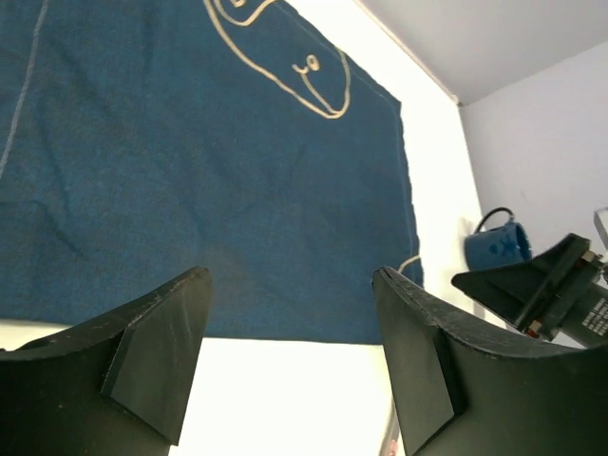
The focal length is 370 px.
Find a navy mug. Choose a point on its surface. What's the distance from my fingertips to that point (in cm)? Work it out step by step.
Where the fingertips would meet: at (292, 274), depth ≈ 14.9 cm
Navy mug: at (503, 246), depth ≈ 61.1 cm
Ahead = object depth - fingertip depth = 61.1 - 14.9 = 46.2 cm
Right of the fingertips ≈ 33.2 cm
Down from the fingertips ≈ 0.5 cm
Straight-line distance = sqrt(ahead^2 + right^2 + down^2) = sqrt(46.2^2 + 33.2^2 + 0.5^2) = 56.9 cm
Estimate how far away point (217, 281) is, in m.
0.261
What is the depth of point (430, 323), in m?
0.087
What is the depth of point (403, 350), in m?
0.111
